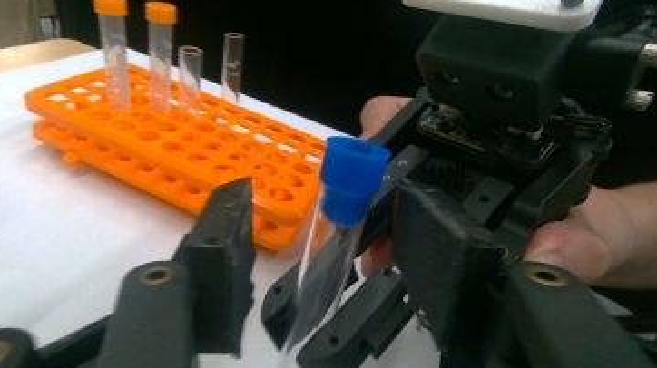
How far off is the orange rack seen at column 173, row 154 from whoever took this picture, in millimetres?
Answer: Looks like 287 millimetres.
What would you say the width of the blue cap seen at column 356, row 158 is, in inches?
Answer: Roughly 0.6 inches.
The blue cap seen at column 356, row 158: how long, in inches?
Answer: I make the blue cap seen at column 356, row 158 about 0.9 inches.
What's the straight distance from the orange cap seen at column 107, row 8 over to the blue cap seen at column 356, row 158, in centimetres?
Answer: About 26.7 centimetres apart.
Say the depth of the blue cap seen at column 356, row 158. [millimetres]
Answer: Roughly 94 millimetres.
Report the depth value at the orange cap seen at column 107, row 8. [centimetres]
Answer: The depth is 27.9 centimetres.
